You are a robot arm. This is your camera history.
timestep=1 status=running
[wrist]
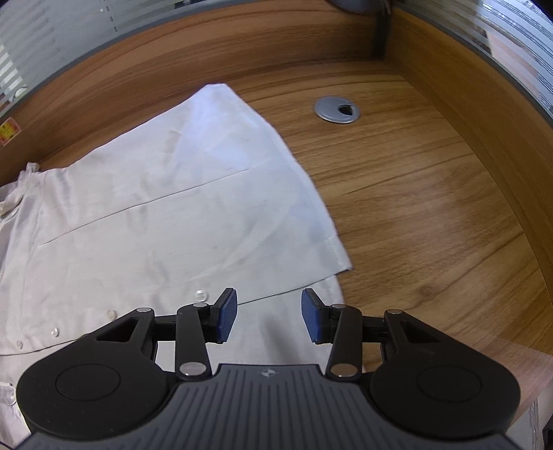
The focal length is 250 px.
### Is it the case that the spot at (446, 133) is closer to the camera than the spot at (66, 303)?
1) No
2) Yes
1

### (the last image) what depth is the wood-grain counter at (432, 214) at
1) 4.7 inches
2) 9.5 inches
2

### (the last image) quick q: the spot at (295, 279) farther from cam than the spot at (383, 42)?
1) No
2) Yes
1

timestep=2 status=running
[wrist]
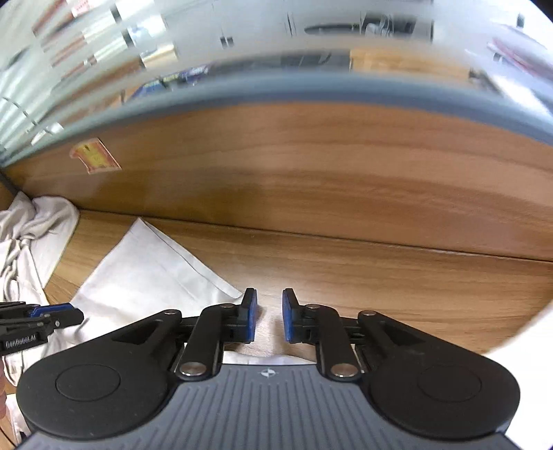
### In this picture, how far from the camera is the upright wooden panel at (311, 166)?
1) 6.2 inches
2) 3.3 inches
1

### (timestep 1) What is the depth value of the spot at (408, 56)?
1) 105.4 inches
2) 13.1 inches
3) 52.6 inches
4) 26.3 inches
2

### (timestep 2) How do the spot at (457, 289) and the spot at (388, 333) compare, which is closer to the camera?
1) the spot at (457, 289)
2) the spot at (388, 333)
2

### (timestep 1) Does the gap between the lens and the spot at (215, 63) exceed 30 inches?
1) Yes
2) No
2

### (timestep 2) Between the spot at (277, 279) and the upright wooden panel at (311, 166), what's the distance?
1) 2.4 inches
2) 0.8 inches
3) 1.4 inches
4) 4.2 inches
4

